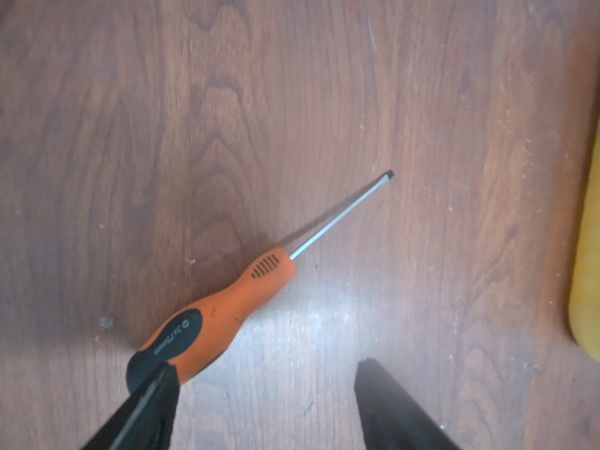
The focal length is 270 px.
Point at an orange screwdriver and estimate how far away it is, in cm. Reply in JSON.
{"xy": [191, 340], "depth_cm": 10.8}
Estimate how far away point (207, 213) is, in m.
0.129
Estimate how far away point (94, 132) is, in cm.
11.5
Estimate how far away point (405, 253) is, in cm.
15.7
